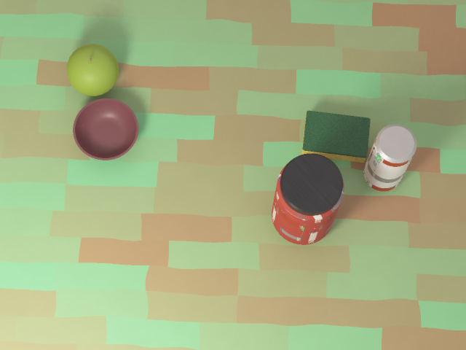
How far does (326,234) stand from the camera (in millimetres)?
1620

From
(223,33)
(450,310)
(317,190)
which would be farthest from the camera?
(223,33)

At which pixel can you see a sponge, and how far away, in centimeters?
(336, 135), 164.3 centimeters

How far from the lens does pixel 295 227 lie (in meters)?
1.544

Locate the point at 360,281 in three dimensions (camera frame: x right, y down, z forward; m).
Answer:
(0.173, 0.144, 1.611)

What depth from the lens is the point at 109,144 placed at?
165.8 centimetres

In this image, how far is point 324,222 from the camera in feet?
5.012

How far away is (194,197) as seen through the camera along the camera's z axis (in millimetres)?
1641

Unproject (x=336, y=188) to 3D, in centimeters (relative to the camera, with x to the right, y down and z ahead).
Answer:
(12.9, 1.7, 148.9)

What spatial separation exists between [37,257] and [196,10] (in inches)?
16.68

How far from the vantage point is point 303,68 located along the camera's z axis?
1.703 meters

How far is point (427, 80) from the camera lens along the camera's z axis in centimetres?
170.1

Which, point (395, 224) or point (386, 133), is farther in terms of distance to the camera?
point (395, 224)

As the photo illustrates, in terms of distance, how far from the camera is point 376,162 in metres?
1.559

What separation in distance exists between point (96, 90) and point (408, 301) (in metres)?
0.512

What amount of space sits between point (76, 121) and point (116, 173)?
0.091 meters

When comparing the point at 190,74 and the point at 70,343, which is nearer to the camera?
the point at 70,343

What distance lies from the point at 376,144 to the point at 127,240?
36.2 cm

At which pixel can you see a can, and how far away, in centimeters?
[389, 157], 152.3 centimeters
